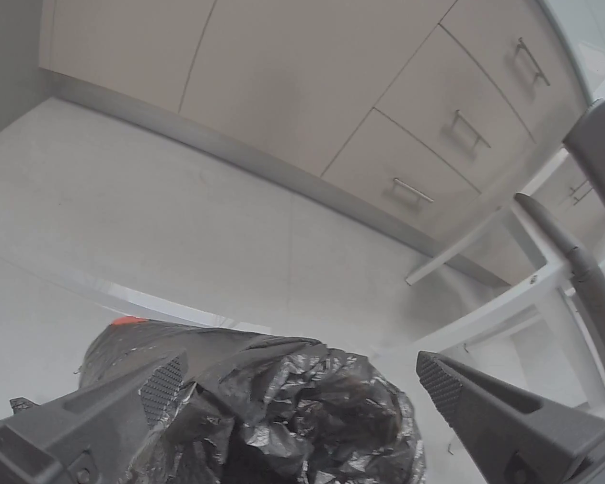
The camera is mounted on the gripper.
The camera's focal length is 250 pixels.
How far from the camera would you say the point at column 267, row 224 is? 59.7 cm.
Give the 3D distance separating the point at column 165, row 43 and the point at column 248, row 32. 17.1 cm.
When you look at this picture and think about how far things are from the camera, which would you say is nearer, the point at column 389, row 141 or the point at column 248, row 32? The point at column 248, row 32.
